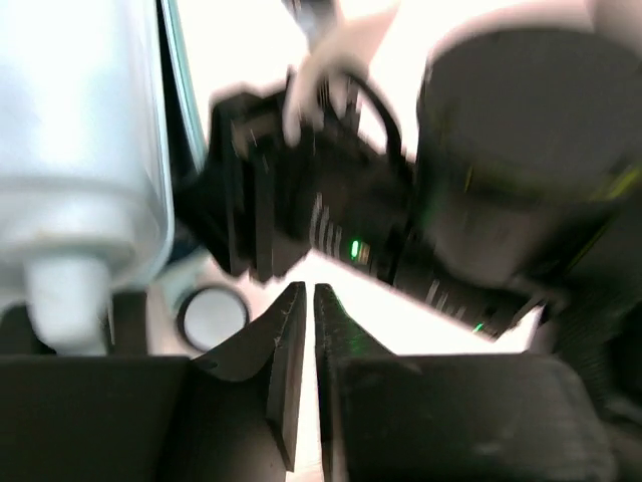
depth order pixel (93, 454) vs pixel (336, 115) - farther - Pixel (336, 115).
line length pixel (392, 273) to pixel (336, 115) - 8 centimeters.
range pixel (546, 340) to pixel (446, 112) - 10 centimeters.
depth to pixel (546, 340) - 14 centimeters.
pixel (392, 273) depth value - 17 centimeters.
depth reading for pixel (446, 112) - 9 centimeters.
